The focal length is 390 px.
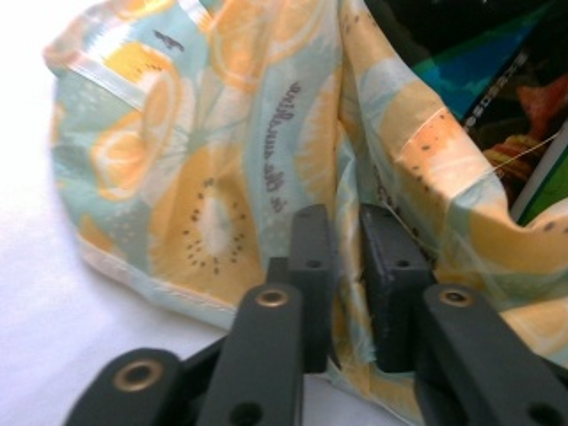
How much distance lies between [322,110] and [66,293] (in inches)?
3.86

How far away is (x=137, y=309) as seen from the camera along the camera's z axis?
12.1 cm

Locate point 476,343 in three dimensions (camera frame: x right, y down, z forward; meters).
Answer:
(0.028, 0.019, 0.054)

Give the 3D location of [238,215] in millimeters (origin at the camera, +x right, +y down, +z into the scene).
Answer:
(-15, 1, 133)

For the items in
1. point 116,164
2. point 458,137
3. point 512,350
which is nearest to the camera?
point 512,350

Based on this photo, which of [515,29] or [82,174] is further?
[82,174]

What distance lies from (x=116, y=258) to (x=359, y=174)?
0.075 metres

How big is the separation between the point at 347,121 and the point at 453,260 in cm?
4.2

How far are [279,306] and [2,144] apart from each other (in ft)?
0.498

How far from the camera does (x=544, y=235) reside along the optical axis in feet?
0.227

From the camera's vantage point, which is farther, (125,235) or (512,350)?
(125,235)

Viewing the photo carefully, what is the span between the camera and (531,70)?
0.087 meters

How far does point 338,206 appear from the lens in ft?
0.308

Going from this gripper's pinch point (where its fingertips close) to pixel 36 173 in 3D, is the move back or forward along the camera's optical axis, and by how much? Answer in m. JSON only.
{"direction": "forward", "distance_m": 0.041}

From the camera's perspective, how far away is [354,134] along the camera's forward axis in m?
0.096

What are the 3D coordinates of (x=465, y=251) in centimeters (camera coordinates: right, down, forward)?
(3.7, 0.8, 7.6)

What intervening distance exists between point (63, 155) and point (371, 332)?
0.135m

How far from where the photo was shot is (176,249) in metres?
0.124

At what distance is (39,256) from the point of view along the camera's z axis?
0.131m

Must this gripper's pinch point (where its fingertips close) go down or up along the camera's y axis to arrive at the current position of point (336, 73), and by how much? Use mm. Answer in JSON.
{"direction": "up", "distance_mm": 46}

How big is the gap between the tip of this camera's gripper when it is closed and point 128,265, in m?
0.063

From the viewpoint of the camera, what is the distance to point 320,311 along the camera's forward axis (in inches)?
2.94

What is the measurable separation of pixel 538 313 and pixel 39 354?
128 mm

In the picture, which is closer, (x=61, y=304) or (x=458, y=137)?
(x=458, y=137)

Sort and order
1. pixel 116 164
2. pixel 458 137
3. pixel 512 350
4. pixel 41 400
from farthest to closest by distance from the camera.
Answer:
pixel 116 164 > pixel 41 400 > pixel 458 137 > pixel 512 350

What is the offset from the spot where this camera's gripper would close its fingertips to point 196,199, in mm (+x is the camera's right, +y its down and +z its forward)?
(-47, -11, 25)

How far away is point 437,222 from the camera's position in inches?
3.10
